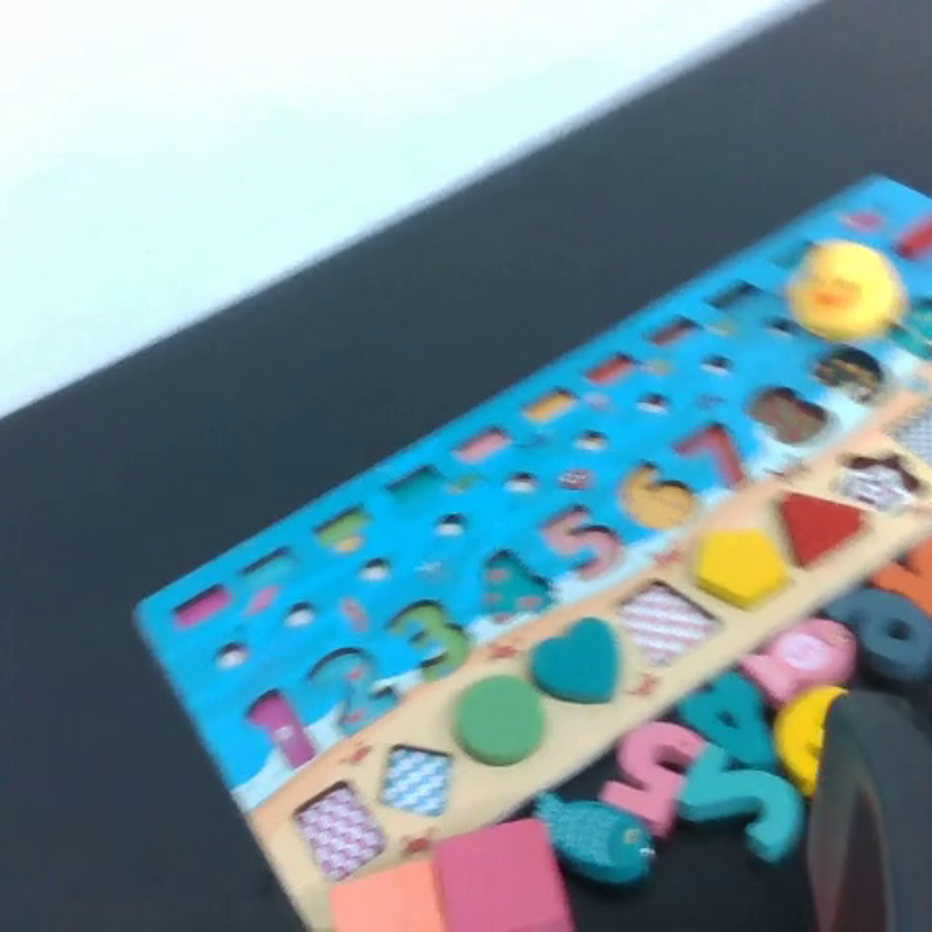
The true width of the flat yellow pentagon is 0.04m.
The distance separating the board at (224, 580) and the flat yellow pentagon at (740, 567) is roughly 0.22m.
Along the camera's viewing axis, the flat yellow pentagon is 0.47m out.
